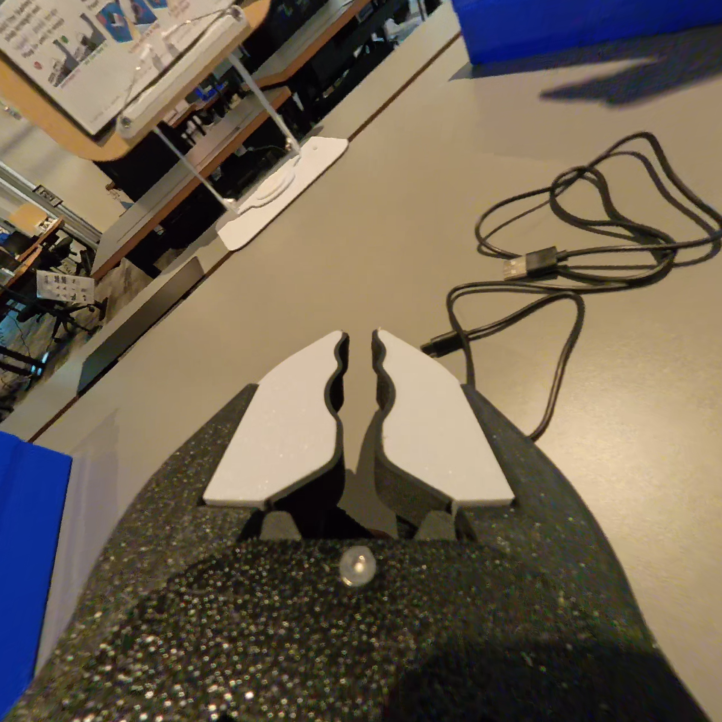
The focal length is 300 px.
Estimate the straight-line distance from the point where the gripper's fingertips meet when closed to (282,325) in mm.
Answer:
153

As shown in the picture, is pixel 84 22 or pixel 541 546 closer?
pixel 541 546

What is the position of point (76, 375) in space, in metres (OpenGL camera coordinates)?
(-0.451, -0.024, -0.481)

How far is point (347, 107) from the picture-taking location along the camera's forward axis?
507mm

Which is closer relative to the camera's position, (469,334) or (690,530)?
(690,530)

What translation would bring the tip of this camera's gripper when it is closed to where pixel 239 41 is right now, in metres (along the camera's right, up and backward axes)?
(-0.159, 0.407, -0.251)

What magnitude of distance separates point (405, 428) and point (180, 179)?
6.170 feet

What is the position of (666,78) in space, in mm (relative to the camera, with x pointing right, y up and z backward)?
(207, 191, -205)

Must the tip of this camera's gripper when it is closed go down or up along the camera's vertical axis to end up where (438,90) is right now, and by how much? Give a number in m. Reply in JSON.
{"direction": "up", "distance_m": 0.322}

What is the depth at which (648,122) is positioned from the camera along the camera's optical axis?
0.637ft

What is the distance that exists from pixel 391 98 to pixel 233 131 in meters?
1.358

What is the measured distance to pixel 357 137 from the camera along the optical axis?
421 mm

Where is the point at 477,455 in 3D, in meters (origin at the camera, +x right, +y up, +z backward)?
(0.029, -0.023, -0.074)

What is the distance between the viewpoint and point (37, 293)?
3.098 m

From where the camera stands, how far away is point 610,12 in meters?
0.238

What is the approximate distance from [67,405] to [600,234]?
637 mm

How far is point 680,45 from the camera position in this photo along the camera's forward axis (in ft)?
0.700

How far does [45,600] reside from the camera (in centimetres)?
23.8

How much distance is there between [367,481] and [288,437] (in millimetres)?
100

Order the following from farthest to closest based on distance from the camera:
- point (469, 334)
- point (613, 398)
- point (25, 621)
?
point (25, 621), point (469, 334), point (613, 398)

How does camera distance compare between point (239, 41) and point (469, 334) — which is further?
point (239, 41)

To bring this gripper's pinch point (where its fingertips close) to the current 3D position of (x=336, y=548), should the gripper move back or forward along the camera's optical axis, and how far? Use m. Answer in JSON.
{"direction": "back", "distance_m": 0.092}

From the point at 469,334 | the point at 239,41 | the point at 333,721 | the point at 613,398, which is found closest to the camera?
the point at 333,721

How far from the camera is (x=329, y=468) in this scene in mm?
70

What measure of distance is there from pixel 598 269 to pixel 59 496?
0.484m

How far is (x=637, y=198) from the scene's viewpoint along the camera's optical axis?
0.560 feet

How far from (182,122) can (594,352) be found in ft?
13.597
